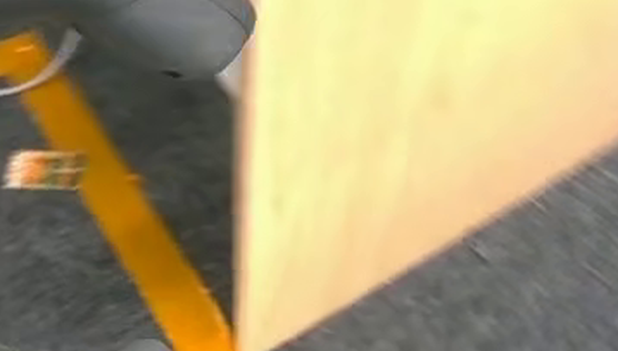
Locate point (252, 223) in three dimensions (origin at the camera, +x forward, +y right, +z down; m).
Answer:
(0.549, -0.042, 0.036)

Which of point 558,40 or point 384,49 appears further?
point 558,40

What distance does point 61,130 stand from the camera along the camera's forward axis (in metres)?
0.92

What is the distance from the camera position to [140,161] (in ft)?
2.93

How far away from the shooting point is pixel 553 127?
0.80 meters

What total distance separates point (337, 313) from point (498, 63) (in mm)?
320

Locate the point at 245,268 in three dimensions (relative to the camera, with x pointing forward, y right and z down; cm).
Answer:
(59.6, -5.1, 7.5)

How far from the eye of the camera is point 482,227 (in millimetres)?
882

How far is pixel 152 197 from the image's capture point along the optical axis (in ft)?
2.83

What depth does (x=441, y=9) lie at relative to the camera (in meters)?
0.50

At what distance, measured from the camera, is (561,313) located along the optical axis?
32.44 inches

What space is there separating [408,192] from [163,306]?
287 mm

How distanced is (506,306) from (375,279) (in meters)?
0.15

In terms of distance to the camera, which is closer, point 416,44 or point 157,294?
point 416,44

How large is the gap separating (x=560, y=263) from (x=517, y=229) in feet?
0.20

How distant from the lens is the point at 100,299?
2.542 ft

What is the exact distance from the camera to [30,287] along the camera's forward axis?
0.78 m

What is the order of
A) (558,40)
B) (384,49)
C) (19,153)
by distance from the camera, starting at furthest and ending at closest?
(19,153)
(558,40)
(384,49)

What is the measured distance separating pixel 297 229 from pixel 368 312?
235 millimetres

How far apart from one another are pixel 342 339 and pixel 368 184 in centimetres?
22.2

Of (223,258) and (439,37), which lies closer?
(439,37)

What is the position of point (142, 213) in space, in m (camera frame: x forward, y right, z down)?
(0.847, -0.193, 0.044)

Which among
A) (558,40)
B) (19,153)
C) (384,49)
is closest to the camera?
(384,49)
